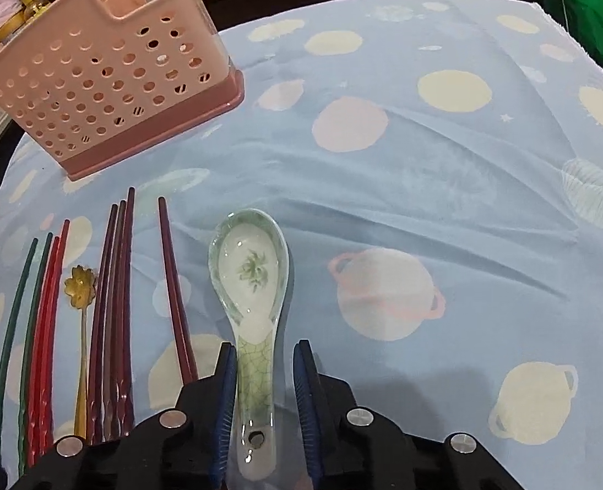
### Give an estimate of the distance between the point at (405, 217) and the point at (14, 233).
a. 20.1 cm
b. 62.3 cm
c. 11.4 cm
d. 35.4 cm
d

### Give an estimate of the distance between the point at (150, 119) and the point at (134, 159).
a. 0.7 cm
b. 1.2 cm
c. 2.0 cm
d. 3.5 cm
d

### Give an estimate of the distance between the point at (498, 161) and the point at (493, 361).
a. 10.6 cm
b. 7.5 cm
a

